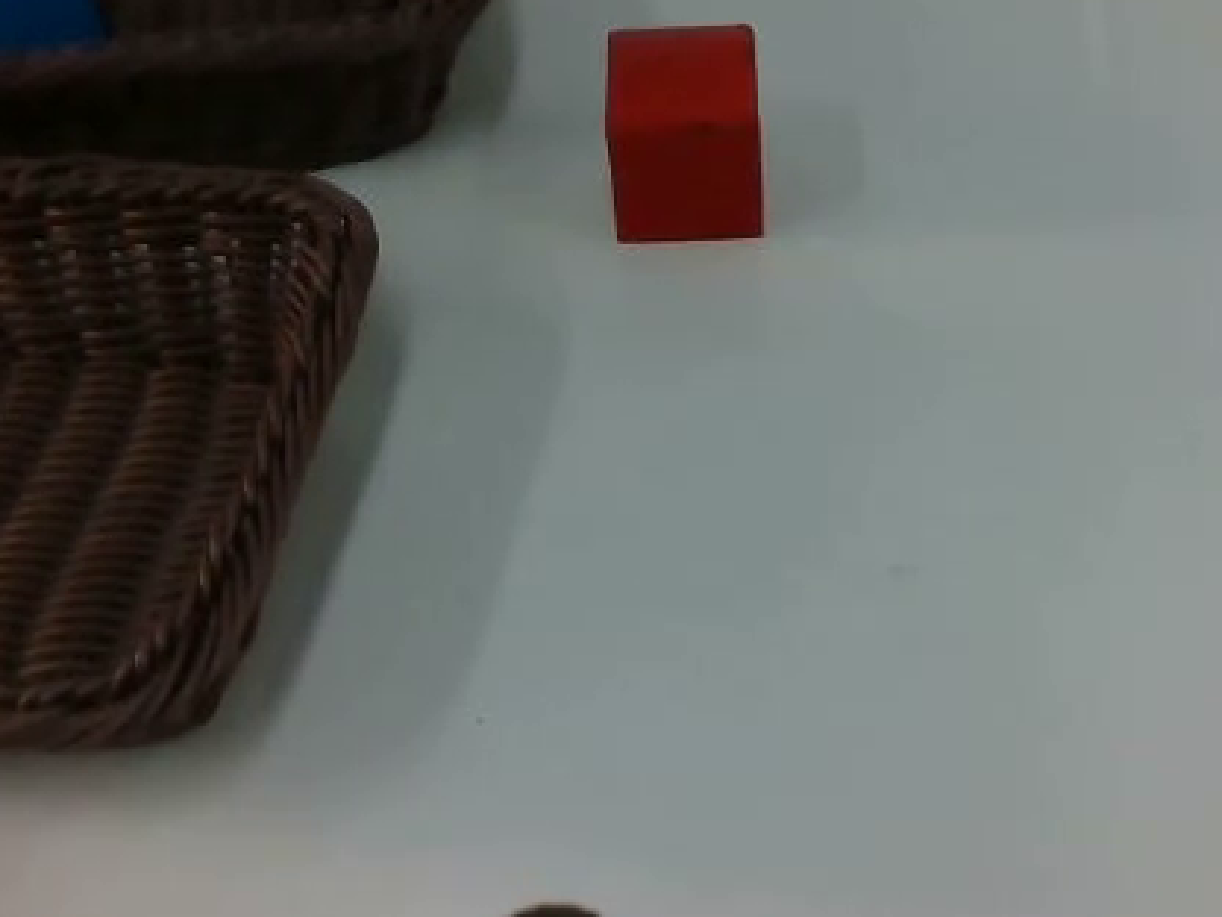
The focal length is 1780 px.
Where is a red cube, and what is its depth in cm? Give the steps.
Pixel: (682, 136)
Edge pixels: (679, 29), (688, 240)
Apparent size = √((688 − 679)² + (240 − 29)²) = 211 px
True size ≈ 6.7 cm
Distance = focal length × true size / apparent size = 1780 × 6.7 / 211 = 56.5 cm
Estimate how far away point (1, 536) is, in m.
0.507
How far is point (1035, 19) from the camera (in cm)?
65.9
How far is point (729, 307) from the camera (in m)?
0.571
